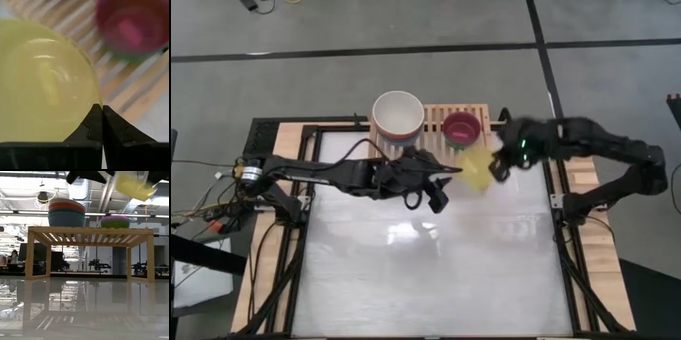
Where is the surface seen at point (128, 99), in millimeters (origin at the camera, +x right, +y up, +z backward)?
(66, -22, -229)

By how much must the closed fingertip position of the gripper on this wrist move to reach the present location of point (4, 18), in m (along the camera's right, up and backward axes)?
(-0.281, 0.243, -0.406)

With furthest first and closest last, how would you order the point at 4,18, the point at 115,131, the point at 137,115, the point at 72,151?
the point at 4,18
the point at 137,115
the point at 115,131
the point at 72,151

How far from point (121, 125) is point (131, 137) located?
1.2cm

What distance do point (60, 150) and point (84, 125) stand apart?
0.038 meters

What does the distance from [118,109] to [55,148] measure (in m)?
0.201

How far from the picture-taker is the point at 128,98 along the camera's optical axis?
22.9 centimetres

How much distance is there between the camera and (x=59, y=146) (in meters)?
0.035

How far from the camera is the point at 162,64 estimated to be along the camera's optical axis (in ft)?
0.778

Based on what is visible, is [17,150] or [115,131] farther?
[115,131]

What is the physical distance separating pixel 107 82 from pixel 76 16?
13.9 cm

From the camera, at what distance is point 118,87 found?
0.776 ft

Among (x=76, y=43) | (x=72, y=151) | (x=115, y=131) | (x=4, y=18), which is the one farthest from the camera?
(x=4, y=18)

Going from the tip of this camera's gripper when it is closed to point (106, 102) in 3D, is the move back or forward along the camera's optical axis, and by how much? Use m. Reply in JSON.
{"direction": "forward", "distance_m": 0.123}

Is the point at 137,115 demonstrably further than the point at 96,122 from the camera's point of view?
Yes

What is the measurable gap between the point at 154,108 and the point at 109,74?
0.689ft

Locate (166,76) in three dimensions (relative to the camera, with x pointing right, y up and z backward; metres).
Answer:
(0.125, 0.012, -0.228)

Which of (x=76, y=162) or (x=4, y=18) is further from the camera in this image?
(x=4, y=18)

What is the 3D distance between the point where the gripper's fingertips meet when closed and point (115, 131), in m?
0.041

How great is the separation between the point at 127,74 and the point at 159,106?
201mm

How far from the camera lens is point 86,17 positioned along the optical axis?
0.918ft

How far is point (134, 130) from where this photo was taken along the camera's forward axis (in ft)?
0.224

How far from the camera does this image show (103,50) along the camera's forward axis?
255 mm

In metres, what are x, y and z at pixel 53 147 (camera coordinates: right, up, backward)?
(-0.007, -0.015, -0.035)

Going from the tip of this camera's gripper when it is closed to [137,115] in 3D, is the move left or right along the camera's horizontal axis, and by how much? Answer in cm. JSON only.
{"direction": "right", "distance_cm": 6.6}

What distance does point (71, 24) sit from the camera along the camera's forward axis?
27.9 centimetres
